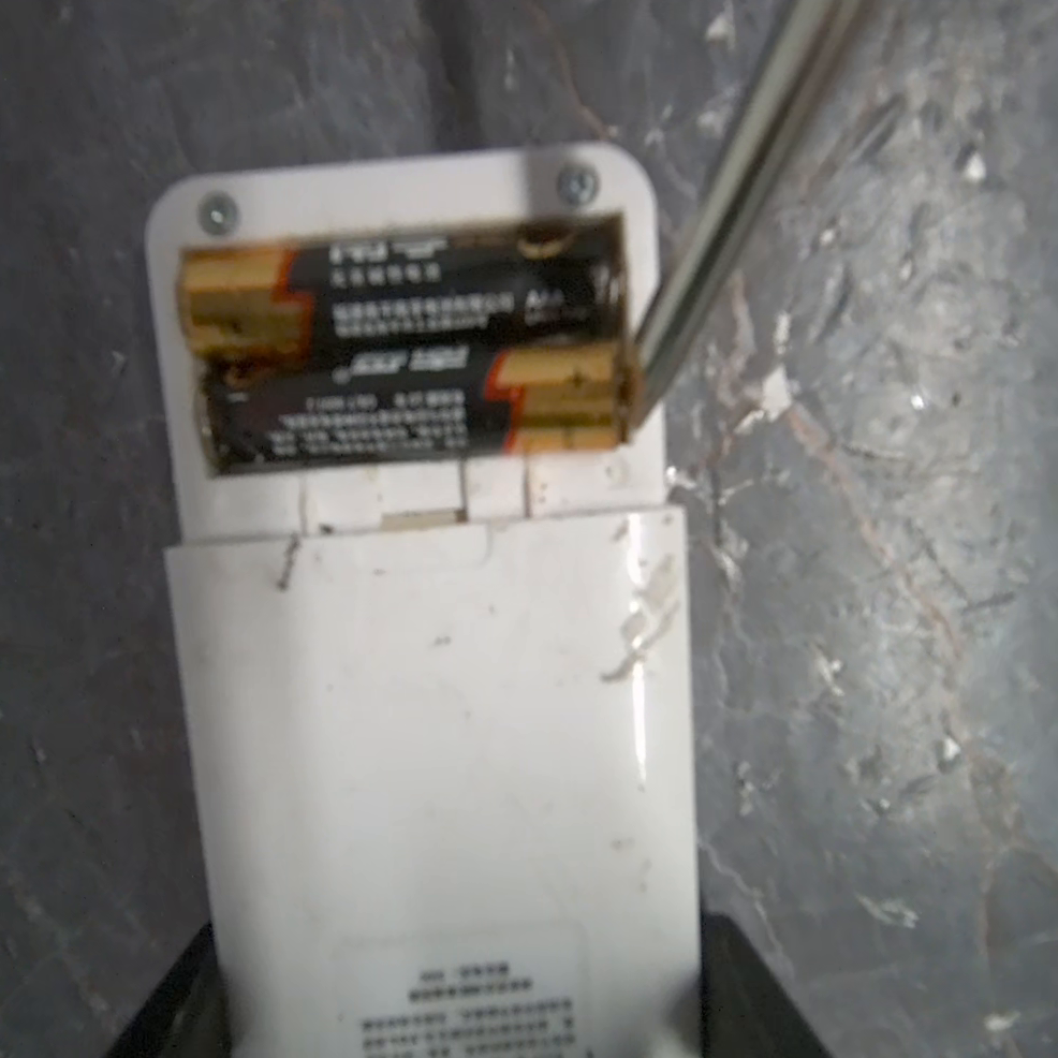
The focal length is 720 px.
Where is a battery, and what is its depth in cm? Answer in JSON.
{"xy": [510, 284], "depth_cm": 7.3}
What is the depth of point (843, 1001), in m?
0.097
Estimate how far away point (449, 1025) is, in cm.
8.1
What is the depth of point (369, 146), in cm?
8.7
